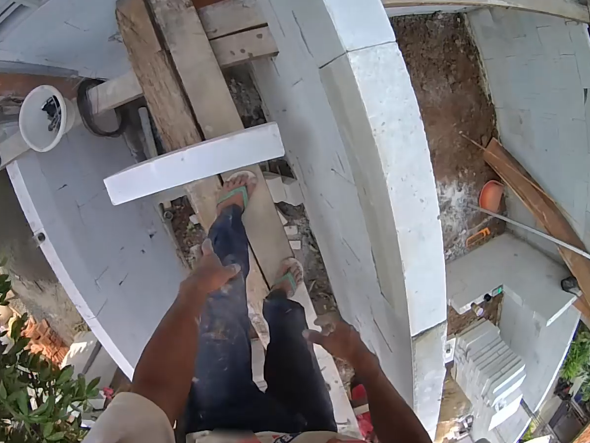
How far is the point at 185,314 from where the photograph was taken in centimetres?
44.1

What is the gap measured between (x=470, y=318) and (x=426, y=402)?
410.1cm

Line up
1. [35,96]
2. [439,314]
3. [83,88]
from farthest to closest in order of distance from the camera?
1. [83,88]
2. [35,96]
3. [439,314]

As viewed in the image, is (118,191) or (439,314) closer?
(439,314)

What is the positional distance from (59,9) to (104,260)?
1.520m

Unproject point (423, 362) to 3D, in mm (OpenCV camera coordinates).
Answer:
(337, 354, 664)

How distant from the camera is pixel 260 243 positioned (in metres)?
1.153

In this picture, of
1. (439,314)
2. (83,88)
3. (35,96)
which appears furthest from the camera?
(83,88)

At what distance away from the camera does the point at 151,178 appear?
2.790 feet

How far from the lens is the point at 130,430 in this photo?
7.87 inches

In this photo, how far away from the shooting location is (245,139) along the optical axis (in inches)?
33.33

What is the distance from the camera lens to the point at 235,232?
0.902m

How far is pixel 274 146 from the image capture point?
2.898ft

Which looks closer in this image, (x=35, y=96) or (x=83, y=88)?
(x=35, y=96)

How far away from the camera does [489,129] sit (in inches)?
118.07

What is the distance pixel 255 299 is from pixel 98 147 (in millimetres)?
1489

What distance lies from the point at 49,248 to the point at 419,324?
1.665 metres

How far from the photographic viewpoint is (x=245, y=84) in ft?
9.229

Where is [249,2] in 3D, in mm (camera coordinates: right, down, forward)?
(-148, -826, 914)

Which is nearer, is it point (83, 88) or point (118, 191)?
point (118, 191)

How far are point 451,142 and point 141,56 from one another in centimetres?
307.7

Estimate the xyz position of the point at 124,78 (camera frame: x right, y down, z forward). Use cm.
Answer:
(-68.0, -59.2, 99.6)

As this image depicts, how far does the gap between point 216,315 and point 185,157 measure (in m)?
0.483
